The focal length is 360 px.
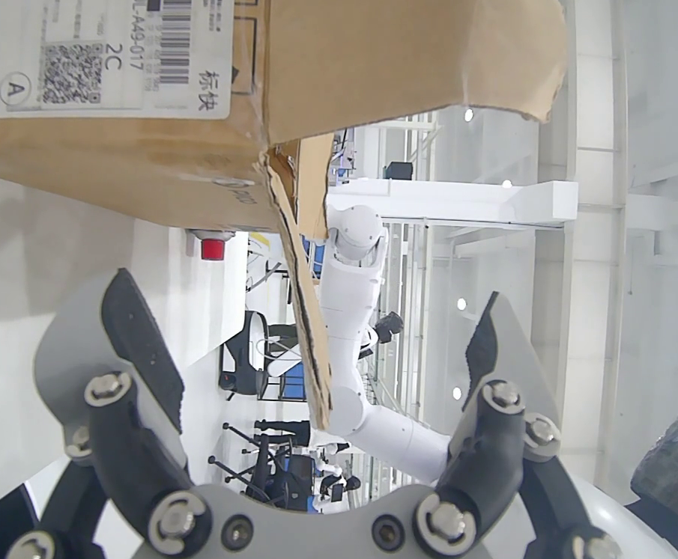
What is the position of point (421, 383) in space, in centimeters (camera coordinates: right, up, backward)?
(147.8, -187.2, -649.5)

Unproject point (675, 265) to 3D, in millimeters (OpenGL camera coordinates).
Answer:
(4159, 173, -4422)

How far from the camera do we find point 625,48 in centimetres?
466.4

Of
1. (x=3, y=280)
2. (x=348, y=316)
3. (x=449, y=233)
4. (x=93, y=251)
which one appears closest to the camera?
(x=3, y=280)

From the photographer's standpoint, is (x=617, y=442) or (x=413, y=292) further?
(x=413, y=292)

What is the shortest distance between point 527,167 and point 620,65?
1.702m

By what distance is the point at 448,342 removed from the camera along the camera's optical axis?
6.560 m

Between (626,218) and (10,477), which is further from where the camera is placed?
(626,218)

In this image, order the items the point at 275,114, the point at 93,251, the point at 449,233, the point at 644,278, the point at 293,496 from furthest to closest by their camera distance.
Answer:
the point at 449,233, the point at 644,278, the point at 293,496, the point at 93,251, the point at 275,114

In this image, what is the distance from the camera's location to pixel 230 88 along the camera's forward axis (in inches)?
5.61

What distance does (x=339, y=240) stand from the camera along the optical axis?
62.4 centimetres

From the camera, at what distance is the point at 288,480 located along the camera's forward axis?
3.298 meters

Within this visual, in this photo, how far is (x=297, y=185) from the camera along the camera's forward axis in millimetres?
396

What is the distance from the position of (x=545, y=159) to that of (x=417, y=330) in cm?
344.5

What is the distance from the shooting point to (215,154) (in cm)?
14.7

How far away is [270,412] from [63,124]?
444.1 cm

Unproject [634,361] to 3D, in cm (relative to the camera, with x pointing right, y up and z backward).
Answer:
(400.7, -111.5, -489.7)

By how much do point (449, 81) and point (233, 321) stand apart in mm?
772

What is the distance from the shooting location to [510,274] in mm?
6064

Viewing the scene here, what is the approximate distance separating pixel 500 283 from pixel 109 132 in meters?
6.667

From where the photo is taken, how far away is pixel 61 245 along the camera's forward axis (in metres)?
0.243

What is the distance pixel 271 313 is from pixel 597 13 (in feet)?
19.371

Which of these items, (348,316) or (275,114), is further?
(348,316)
